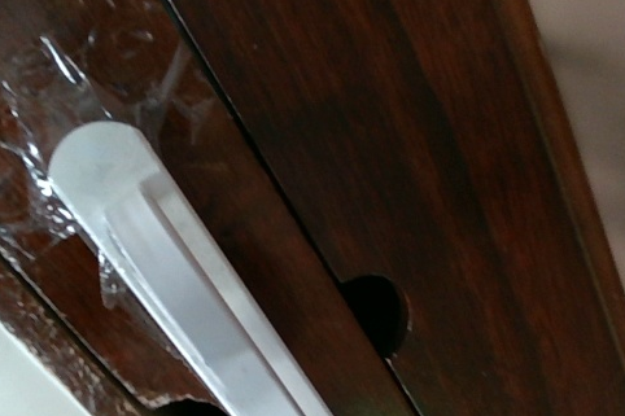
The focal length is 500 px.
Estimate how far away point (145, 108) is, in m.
0.156
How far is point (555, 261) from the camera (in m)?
0.226
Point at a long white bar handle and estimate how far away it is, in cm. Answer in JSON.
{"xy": [197, 311], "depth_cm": 16.4}
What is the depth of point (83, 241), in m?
0.160
